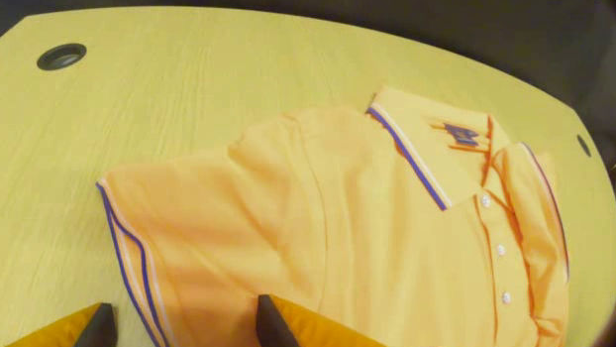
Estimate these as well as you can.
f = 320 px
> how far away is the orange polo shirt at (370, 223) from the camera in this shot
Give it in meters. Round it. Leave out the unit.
0.20
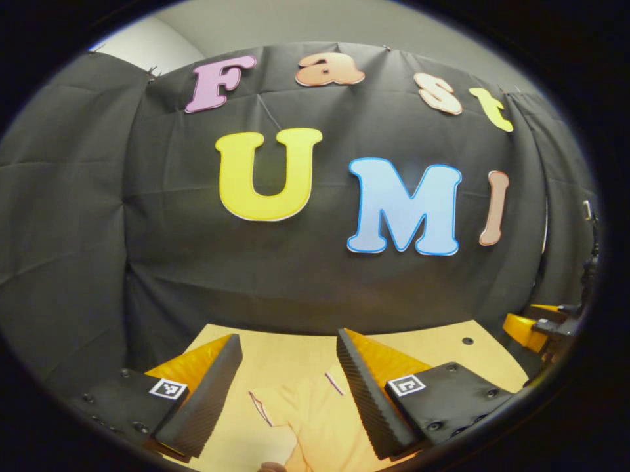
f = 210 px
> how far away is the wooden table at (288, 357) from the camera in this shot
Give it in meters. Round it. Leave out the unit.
0.56
